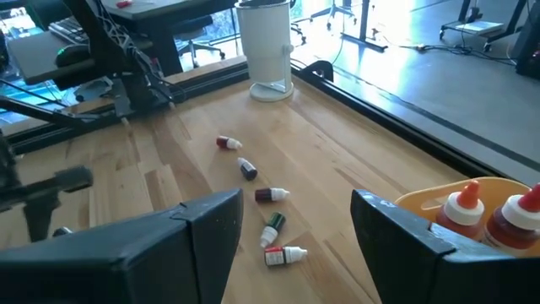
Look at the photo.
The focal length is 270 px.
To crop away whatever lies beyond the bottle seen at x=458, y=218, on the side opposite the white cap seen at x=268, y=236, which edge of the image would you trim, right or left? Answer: Right
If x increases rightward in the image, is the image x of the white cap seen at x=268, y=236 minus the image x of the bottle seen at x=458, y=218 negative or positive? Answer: Negative
